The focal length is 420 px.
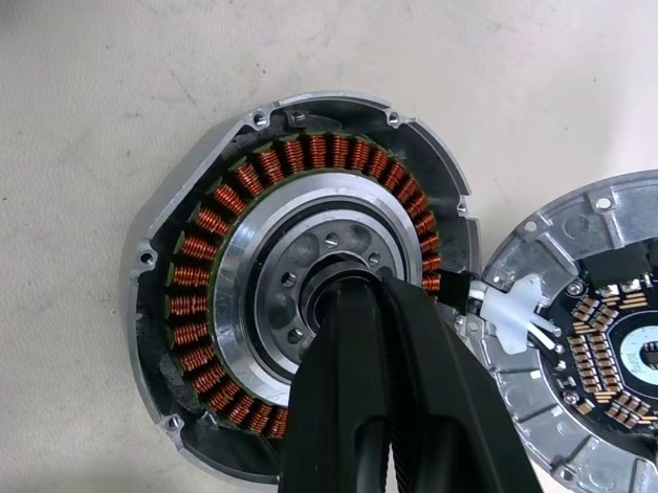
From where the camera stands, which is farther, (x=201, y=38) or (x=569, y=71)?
(x=569, y=71)

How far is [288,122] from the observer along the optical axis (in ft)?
0.304

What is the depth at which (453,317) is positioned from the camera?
5.00 inches

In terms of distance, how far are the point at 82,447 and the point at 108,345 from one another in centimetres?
2.6

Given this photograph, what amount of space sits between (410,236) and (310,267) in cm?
3.2

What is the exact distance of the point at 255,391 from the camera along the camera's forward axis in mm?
97

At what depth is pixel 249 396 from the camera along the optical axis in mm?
98

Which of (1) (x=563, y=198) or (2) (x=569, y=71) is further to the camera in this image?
(2) (x=569, y=71)

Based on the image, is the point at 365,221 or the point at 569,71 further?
the point at 569,71

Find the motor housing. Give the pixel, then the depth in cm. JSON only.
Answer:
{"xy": [205, 267], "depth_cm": 8.6}

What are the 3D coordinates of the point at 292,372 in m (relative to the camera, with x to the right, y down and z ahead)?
(-0.009, 0.030, 0.099)

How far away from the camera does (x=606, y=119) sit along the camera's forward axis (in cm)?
20.2

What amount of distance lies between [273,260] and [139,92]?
0.163ft

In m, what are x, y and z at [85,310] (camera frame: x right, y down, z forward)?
(-0.057, 0.015, 0.095)

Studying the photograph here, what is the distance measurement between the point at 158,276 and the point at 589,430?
119mm

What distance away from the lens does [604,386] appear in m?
0.112

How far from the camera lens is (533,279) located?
113mm

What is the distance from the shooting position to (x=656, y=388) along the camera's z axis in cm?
10.6
